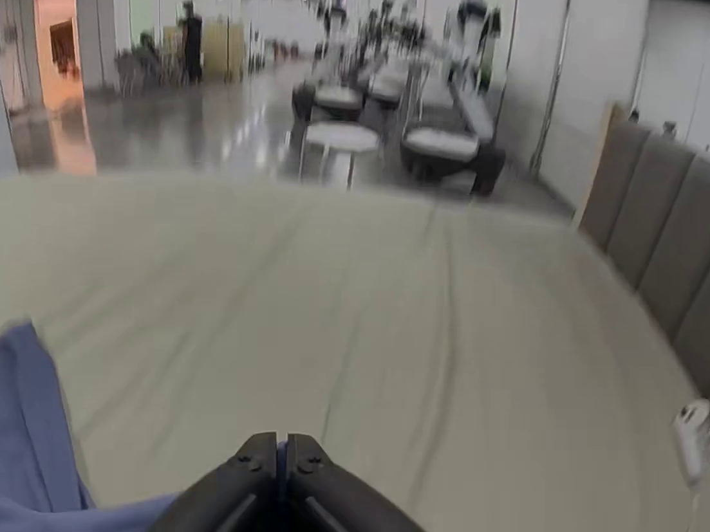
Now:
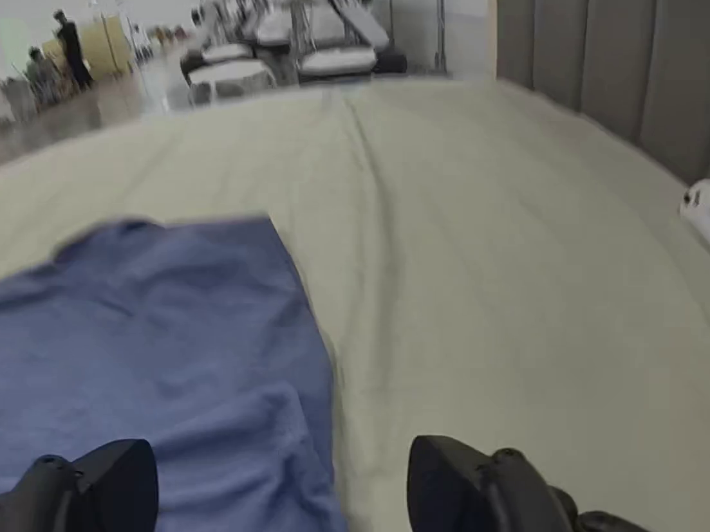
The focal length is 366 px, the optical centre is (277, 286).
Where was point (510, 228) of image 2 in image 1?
[530, 419]
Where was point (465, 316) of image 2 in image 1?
[471, 484]
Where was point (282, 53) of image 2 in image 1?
[390, 108]
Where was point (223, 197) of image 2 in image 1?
[330, 320]
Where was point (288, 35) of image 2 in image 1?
[399, 93]
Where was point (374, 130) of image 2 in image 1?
[460, 280]
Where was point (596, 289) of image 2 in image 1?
[568, 485]
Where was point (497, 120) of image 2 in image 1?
[563, 292]
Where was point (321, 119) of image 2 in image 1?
[420, 249]
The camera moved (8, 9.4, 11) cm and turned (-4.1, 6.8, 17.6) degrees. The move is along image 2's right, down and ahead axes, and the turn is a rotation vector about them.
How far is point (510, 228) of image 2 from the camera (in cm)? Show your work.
In image 1: (530, 419)
Lens distortion: too large to triangulate
Depth by eye ≈ 29.1 cm
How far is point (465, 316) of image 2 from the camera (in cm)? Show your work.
In image 1: (471, 484)
Lens distortion: too large to triangulate
Depth by eye ≈ 22.8 cm
